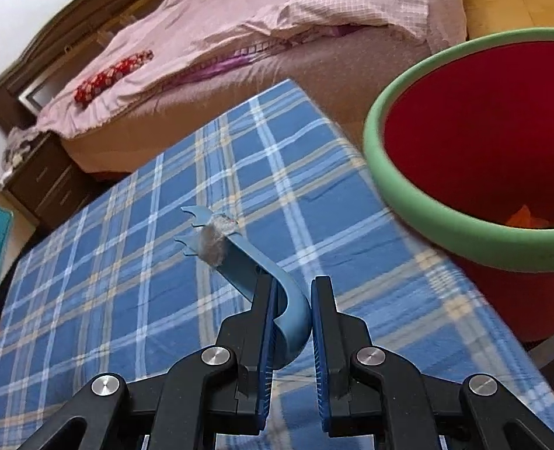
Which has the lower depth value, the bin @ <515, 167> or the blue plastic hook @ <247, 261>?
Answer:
The blue plastic hook is nearer.
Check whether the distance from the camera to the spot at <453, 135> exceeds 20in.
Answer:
No
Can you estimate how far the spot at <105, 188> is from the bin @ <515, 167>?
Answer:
Just about 204.6cm.
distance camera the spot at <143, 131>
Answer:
Close to 127.8cm.
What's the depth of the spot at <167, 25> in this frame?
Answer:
Depth: 201.1cm.
